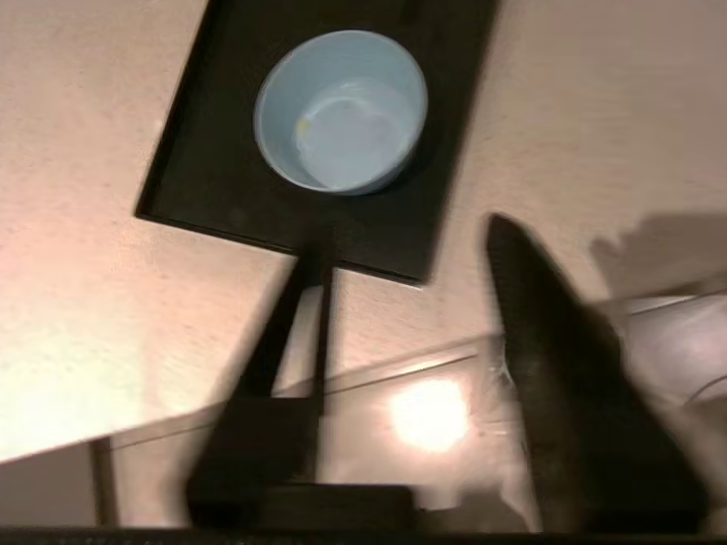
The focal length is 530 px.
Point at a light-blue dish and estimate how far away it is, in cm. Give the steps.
Location: (343, 102)
Opposite edges: (320, 190), (360, 31)
Size in the image = sqrt((360 - 320)^2 + (190 - 31)^2) = 164 px
True size ≈ 12.2 cm
Distance = focal length * true size / size in the image = 530 * 12.2 / 164 = 39.4 cm
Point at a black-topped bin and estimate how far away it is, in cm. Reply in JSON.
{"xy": [285, 0], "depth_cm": 46.4}
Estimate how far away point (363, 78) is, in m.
0.414
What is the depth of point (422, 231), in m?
0.390
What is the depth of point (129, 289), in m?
0.441
